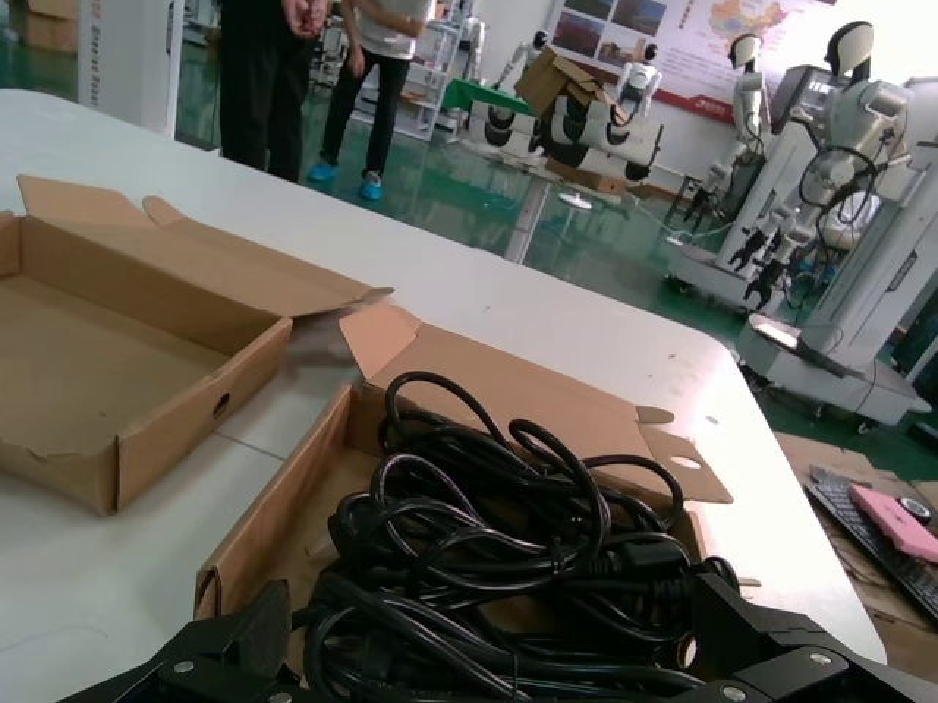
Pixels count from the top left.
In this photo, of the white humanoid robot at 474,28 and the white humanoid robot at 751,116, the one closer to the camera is the white humanoid robot at 751,116.
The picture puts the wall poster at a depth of 4452 mm.
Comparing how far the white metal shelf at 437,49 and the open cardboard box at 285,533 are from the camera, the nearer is the open cardboard box.
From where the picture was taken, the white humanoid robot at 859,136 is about 2003 mm away.
